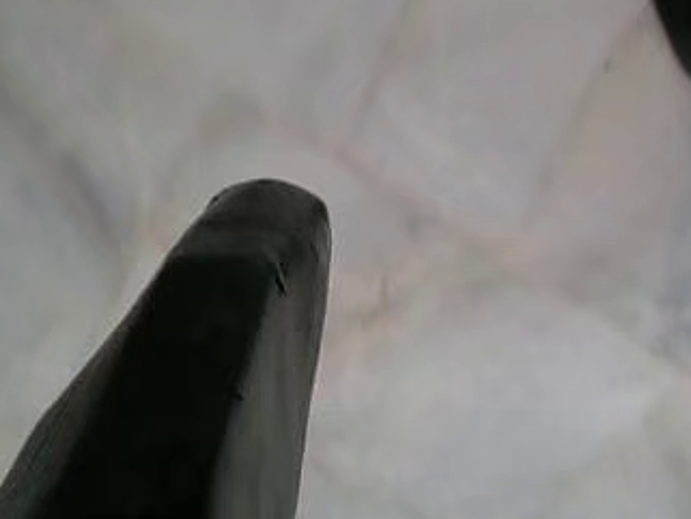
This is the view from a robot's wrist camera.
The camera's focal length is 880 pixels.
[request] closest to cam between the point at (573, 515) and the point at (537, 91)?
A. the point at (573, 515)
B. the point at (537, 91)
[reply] B. the point at (537, 91)
